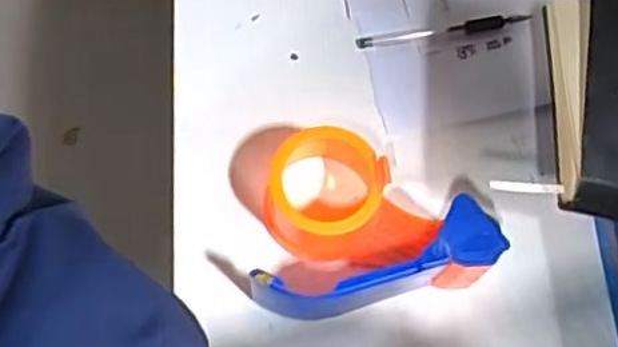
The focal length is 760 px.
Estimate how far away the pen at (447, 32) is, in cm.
60.5
